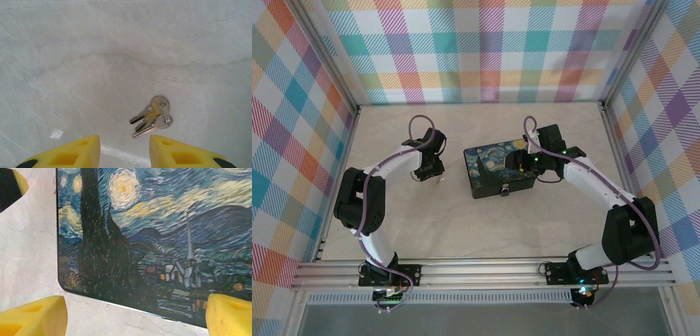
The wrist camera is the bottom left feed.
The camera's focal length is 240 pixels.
The lid near column 195, row 193 lies ahead of the gripper tips, along the gripper axis, by 67 mm.
The lid near column 195, row 193 lies to the gripper's right.
